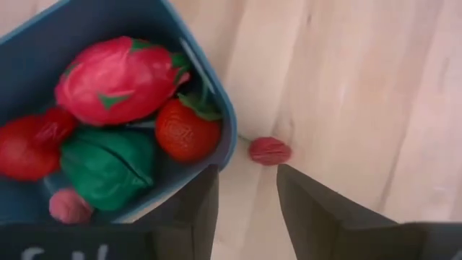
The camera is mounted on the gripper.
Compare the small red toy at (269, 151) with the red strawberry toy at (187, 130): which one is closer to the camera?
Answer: The red strawberry toy.
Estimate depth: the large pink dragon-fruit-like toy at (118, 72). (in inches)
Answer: 5 in.
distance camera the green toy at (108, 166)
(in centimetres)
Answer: 14 cm.
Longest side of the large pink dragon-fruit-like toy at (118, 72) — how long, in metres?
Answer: 0.08 m.
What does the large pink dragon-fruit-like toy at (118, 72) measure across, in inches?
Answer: 2 in.
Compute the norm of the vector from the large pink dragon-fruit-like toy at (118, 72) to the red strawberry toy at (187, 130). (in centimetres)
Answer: 5 cm.
